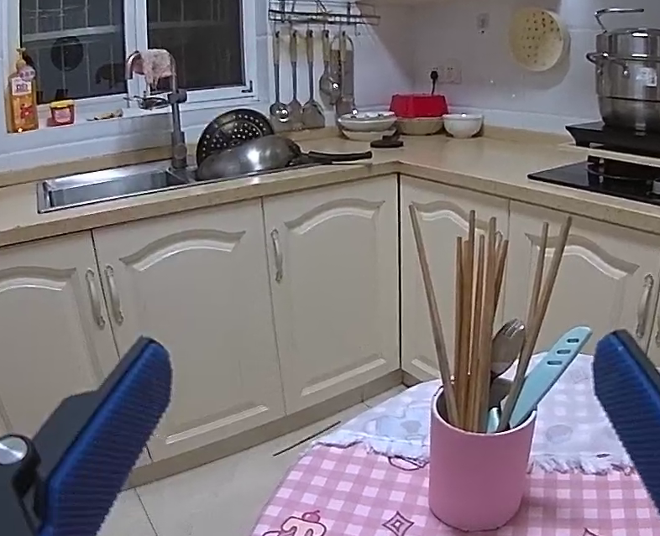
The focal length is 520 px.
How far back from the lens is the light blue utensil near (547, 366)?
35.6 centimeters
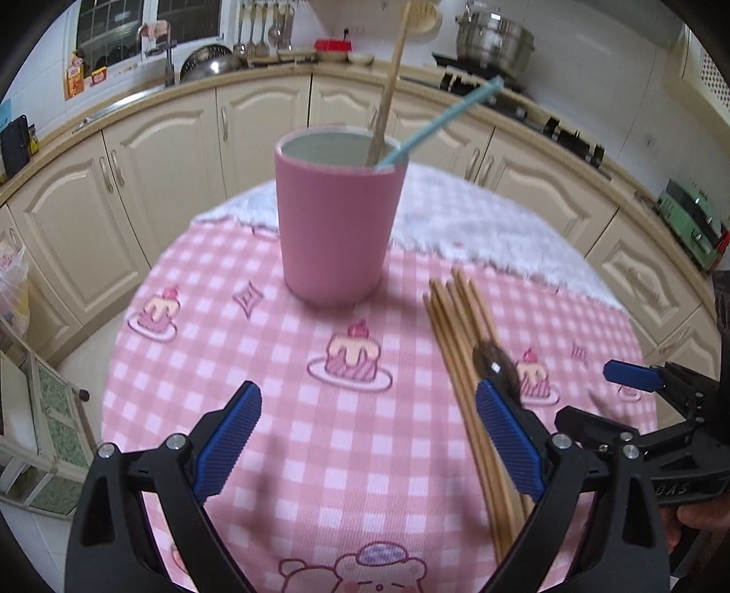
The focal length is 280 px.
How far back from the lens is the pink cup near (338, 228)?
15.4 centimeters
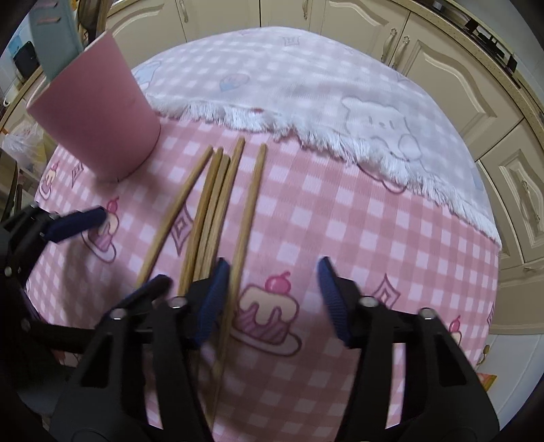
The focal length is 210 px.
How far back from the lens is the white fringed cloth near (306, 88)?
17.0 centimeters
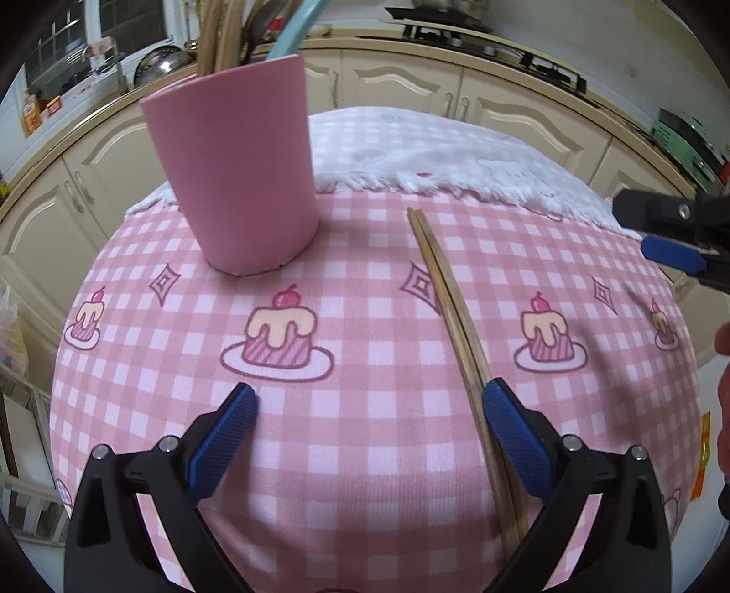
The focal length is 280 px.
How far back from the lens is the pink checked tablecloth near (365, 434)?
10.8 centimeters
